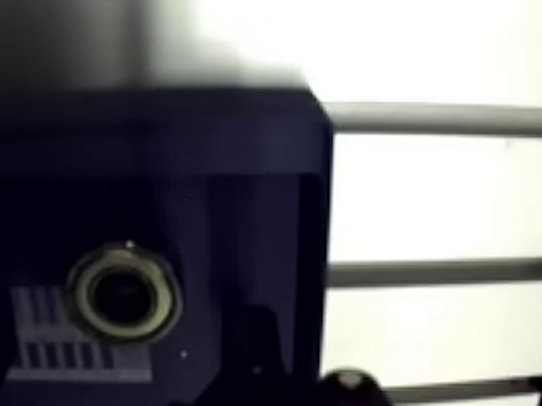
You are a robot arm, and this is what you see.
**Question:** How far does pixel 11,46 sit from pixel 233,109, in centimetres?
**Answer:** The distance is about 6.5 cm.

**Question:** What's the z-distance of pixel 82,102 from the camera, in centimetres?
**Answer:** 16.2 cm, roughly.

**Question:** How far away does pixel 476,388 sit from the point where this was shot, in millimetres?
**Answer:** Close to 228 mm.

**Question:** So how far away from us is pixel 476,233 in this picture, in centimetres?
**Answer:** I'd say 19.7 cm.

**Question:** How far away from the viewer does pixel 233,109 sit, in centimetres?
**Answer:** Somewhere near 15.4 cm.

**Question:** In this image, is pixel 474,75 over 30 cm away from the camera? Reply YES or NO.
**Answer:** NO

